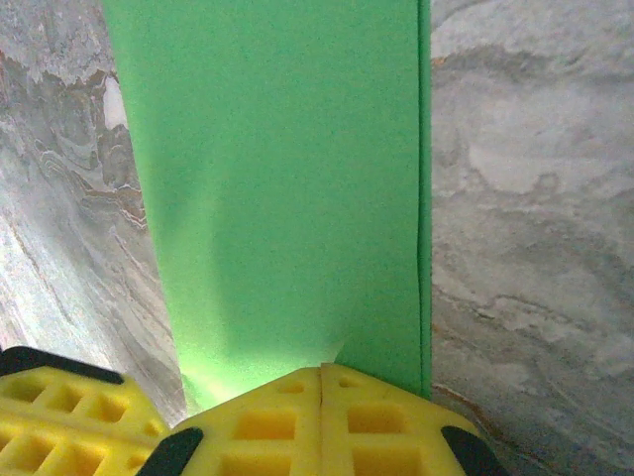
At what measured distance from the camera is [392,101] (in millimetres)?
66

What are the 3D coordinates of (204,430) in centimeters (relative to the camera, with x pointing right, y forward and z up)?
(-1.9, 6.4, -3.2)

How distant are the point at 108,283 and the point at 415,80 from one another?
0.553 feet

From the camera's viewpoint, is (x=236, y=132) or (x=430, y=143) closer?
(x=430, y=143)

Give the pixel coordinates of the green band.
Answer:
(287, 178)

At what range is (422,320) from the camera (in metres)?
0.073

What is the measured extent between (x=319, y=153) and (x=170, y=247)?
73mm

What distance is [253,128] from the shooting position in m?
0.089

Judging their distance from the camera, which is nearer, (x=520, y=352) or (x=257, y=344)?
(x=520, y=352)

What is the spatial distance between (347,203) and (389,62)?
26 millimetres

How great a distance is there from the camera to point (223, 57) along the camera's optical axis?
0.295 ft

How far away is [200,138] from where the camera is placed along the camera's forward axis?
0.103 meters

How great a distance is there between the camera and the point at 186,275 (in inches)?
4.97

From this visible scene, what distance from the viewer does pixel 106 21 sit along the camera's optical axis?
12.2cm

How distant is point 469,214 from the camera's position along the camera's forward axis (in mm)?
62

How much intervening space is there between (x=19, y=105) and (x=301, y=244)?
0.204 meters

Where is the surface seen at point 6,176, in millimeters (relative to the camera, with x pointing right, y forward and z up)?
(-208, 256, 42)

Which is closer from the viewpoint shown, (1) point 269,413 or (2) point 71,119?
(1) point 269,413
